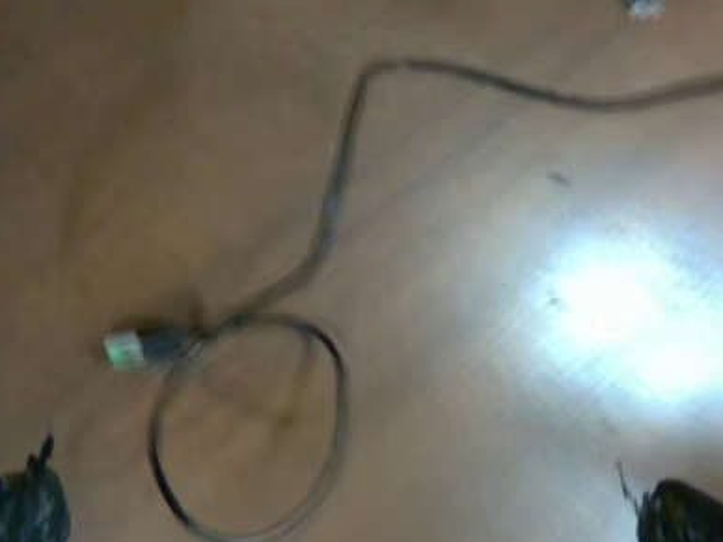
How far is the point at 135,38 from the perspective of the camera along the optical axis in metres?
0.247

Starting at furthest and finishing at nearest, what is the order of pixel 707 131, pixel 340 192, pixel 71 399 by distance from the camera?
pixel 707 131
pixel 340 192
pixel 71 399

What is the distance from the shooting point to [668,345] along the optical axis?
331mm

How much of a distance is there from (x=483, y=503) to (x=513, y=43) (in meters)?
0.228

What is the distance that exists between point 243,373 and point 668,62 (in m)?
0.278

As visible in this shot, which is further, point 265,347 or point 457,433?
point 457,433

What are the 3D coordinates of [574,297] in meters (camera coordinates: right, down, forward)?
(0.110, 0.014, 0.312)

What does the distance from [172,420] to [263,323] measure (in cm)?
5.5

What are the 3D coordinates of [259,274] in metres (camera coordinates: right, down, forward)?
(-0.044, 0.002, 0.262)

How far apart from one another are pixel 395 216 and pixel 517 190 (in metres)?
0.066

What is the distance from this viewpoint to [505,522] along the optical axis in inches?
11.78

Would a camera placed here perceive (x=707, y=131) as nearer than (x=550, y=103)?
No

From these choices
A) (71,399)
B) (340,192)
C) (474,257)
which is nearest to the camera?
(71,399)

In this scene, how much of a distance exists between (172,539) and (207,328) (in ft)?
0.294

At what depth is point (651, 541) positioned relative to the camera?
0.308 feet

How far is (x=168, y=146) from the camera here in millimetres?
251

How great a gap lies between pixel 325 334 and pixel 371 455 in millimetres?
61

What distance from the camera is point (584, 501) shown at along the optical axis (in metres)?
0.314

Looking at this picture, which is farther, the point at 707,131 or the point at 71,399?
the point at 707,131

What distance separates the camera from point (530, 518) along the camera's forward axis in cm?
30.4

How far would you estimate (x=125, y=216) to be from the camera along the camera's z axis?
245 millimetres

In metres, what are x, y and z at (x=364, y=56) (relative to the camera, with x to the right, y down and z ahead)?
(0.001, -0.097, 0.277)

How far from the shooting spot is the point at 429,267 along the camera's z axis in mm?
286
